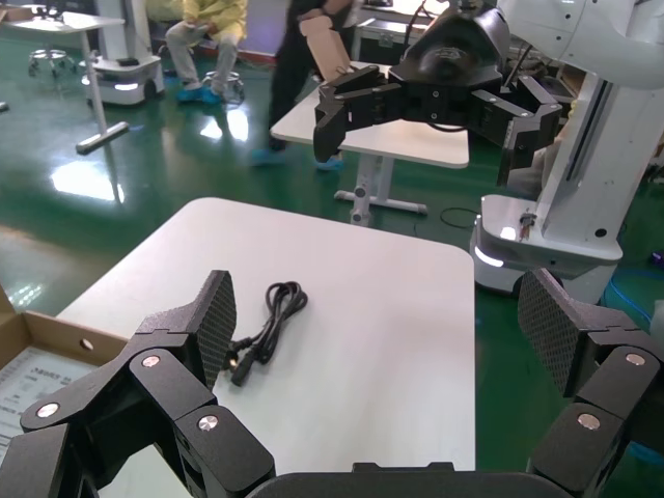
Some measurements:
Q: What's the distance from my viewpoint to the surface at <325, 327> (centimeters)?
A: The depth is 67.5 centimeters.
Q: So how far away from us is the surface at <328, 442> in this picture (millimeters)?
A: Depth: 513 millimeters.
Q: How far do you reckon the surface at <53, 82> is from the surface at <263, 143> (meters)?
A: My estimate is 2.060 meters.
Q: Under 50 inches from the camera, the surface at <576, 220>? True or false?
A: false
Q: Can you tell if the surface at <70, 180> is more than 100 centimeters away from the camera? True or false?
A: true
